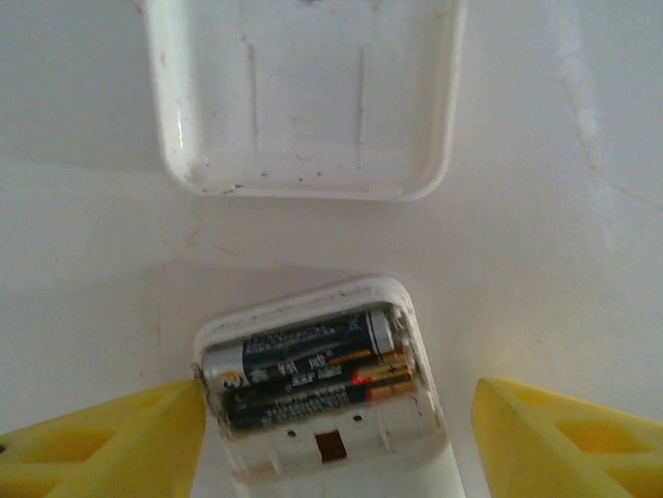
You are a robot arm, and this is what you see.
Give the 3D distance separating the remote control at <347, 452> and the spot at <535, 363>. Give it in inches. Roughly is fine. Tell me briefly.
About 2 in apart.
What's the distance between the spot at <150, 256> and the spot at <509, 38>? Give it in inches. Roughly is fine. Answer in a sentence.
That's roughly 4 in.
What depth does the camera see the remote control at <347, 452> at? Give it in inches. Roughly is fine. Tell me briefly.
Close to 4 in.
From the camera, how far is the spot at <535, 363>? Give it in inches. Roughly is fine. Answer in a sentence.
It's about 4 in away.
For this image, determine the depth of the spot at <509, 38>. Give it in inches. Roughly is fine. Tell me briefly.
Roughly 3 in from the viewpoint.
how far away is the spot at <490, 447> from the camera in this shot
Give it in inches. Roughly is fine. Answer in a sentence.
The depth is 3 in.
